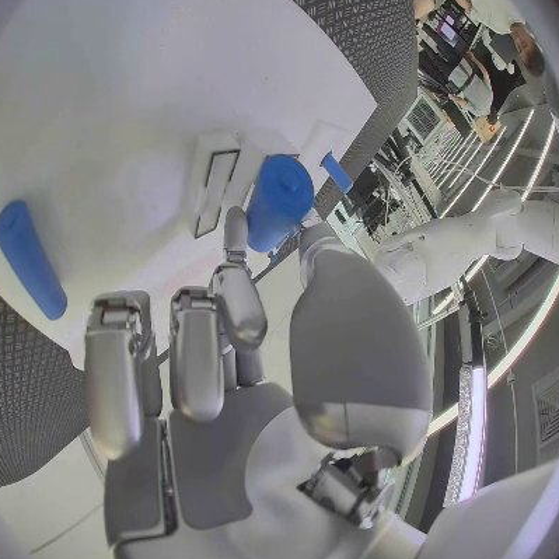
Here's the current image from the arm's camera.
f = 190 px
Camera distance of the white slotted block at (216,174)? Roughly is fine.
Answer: 9cm
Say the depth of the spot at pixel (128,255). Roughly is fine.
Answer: 9cm
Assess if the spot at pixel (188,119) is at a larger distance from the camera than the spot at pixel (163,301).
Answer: no
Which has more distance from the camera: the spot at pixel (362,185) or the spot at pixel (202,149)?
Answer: the spot at pixel (362,185)
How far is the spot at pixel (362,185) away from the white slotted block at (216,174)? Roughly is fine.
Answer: 191cm
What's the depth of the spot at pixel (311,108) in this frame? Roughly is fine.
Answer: 12cm
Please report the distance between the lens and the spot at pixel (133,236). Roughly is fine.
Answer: 8cm
